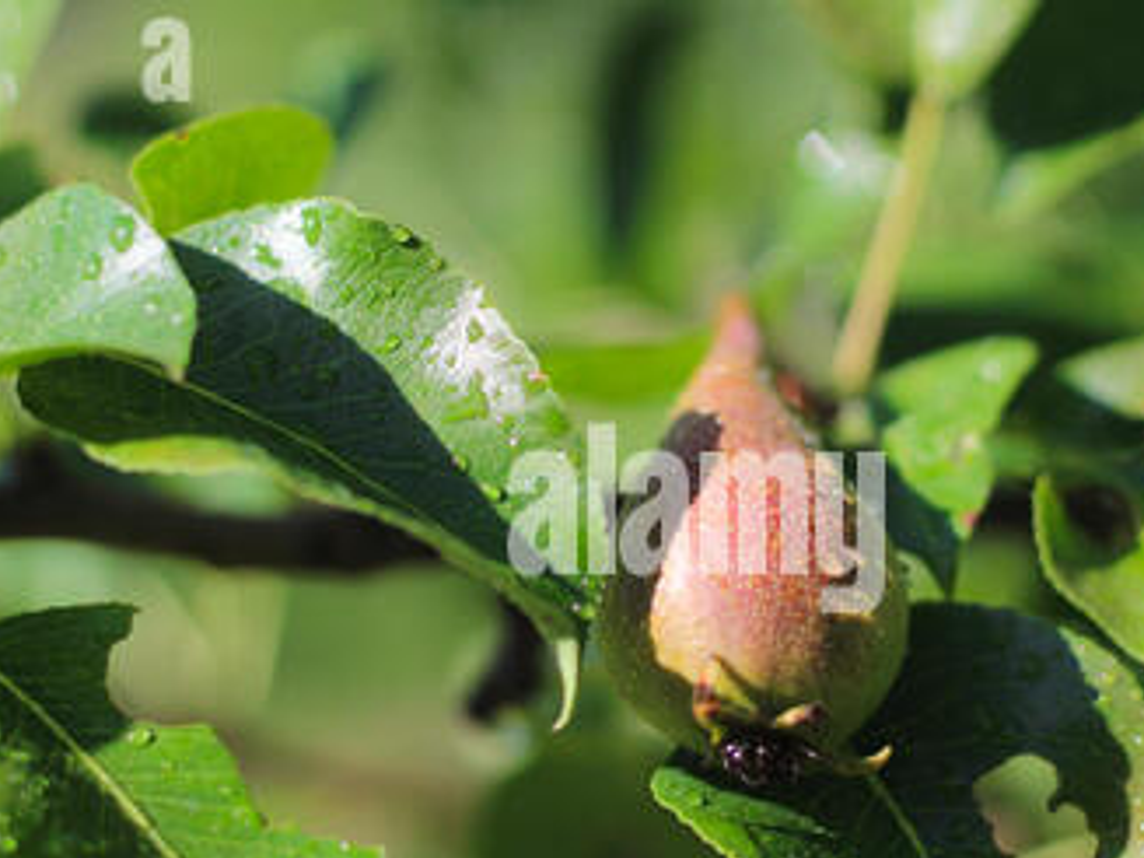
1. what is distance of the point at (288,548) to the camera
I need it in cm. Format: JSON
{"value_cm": 27}
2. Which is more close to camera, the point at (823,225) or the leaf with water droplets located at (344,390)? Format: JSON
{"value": "leaf with water droplets located at (344,390)"}
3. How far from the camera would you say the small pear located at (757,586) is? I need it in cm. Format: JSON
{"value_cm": 20}
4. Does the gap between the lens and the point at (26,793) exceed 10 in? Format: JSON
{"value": false}
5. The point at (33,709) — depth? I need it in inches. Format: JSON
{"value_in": 8}
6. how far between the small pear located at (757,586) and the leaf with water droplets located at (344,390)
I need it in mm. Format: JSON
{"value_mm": 34}
